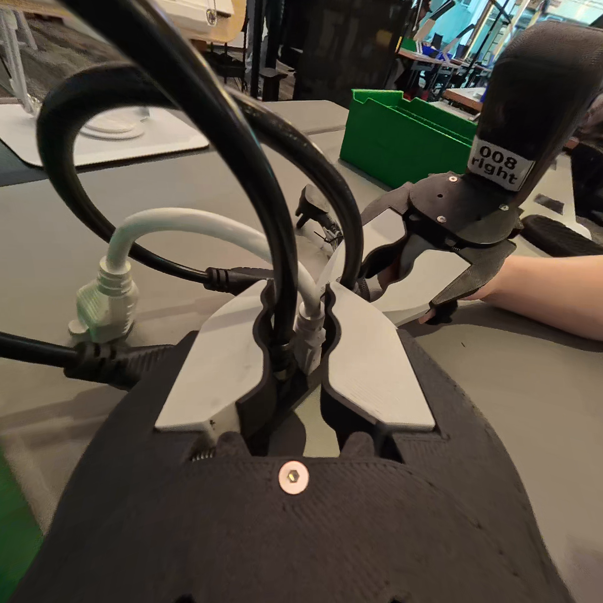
[request] Which sits in front relative to the camera, the white plug near 310,333 or point 274,19?
[reply] The white plug near 310,333
[request] How far from the camera would you say the black plug near 283,354 is?
[reply] Approx. 0.4 feet
[request] Using depth, how far is the white plug near 310,333 from point 580,383?
[reply] Approx. 1.0 feet
[request] what depth is point 226,67 at
[reply] Approx. 6.3 feet
[request] Point 370,28 farther than point 580,383 by?
[reply] Approx. 3.2 feet
[request] Is distance camera to point 32,39 smaller than 6 feet?
[reply] No
[request] Estimate the camera's range to point 253,70.
[reply] Approx. 5.3 feet
